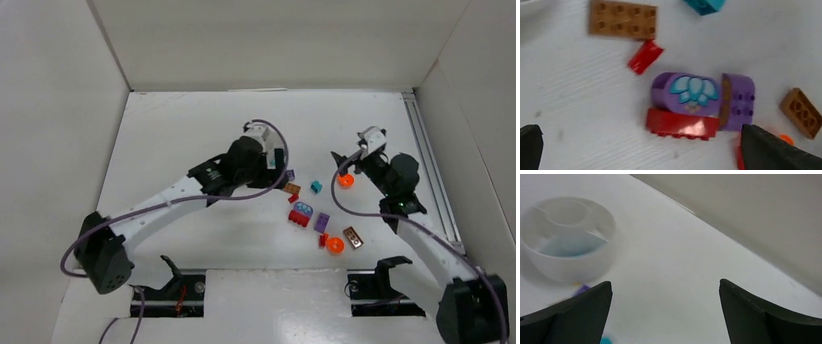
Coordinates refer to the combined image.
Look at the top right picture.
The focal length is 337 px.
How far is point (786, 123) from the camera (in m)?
0.41
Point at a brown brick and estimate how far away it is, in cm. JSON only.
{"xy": [802, 113], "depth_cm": 40.7}
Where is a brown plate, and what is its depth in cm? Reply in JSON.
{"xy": [623, 18], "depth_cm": 30.4}
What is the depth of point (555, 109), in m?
0.29
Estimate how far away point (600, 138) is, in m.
0.31
